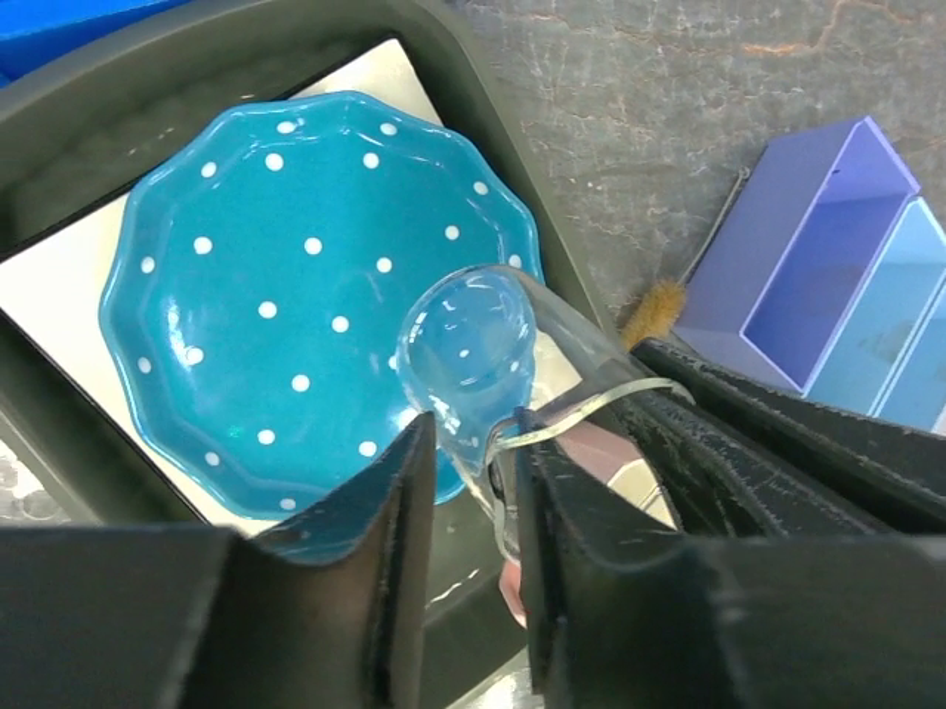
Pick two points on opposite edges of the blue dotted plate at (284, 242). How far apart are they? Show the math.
Actual size ~ 18.4 cm
Edge pixels: (147, 440), (436, 126)
Apparent size = sqrt((436 - 147)**2 + (440 - 126)**2) = 427 px
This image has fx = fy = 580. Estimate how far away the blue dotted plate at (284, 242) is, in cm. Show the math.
Distance from the camera = focal length * actual size / apparent size = 580 * 18.4 / 427 = 25.0 cm
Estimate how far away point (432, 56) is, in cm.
28.0
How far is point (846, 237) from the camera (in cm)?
41.6
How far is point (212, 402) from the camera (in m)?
0.258
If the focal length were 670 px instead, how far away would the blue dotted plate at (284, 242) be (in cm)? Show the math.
Distance from the camera = focal length * actual size / apparent size = 670 * 18.4 / 427 = 28.9 cm
